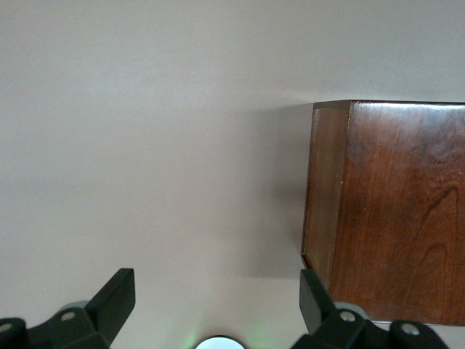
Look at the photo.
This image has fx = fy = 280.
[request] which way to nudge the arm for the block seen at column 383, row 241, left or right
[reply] right
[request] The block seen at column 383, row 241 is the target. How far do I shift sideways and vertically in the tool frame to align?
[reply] 23.1 centimeters to the right and 5.5 centimeters down
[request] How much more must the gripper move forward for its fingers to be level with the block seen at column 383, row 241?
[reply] approximately 24.9 centimeters
